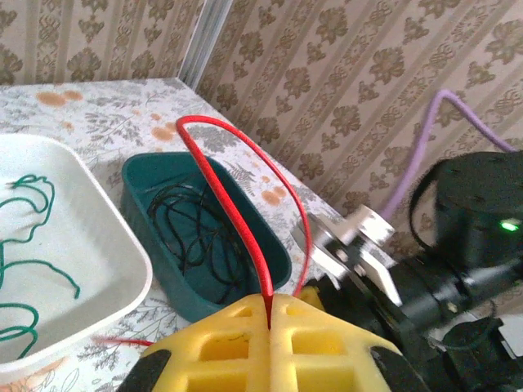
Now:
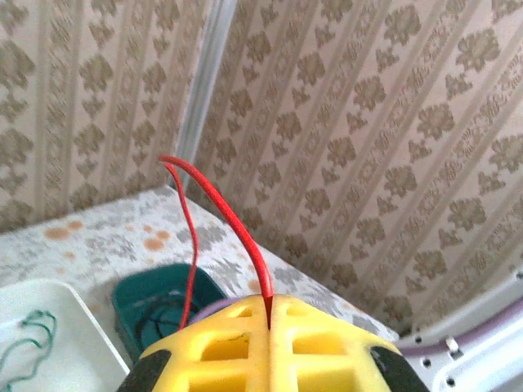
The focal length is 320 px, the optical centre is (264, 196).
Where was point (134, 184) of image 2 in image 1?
[141, 67]
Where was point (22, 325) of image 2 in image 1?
[13, 186]
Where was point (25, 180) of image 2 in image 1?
[15, 19]
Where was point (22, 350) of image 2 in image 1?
[16, 211]
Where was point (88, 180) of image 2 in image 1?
[91, 45]
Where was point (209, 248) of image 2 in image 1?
[222, 150]
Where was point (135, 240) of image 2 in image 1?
[141, 125]
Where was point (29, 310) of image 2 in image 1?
[21, 171]
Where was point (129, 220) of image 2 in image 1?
[135, 104]
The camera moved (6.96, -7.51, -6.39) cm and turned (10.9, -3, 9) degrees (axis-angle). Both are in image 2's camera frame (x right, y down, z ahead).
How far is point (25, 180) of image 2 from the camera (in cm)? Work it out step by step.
Match in image 1: (15, 19)
Lens distortion: small
With the camera's turn undone = (15, 19) rotated by (-10.9, 3, -9) degrees = (39, 131)
Disparity in y = 131 - 180 = -49 px
Pixels from centre = 131 - 196 = -65 px
Depth = (focal length × move down - pixels from centre × move ahead) / disparity = (320 × (-7.51) - (-65) × (-6.39)) / (-49) = (-2403.2 - 415.35) / (-49) = -2818.55 / (-49) = 57.5 cm
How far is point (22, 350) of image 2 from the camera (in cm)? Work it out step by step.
Match in image 1: (16, 211)
Lens distortion: small
With the camera's turn undone = (16, 211) rotated by (-10.9, 3, -9) degrees = (43, 309)
Disparity in y = 309 - 350 = -41 px
Pixels from centre = 309 - 196 = 113 px
Depth = (focal length × move down - pixels from centre × move ahead) / disparity = (320 × (-7.51) - 113 × (-6.39)) / (-41) = (-2403.2 - (-722.07)) / (-41) = -1681.13 / (-41) = 41.0 cm
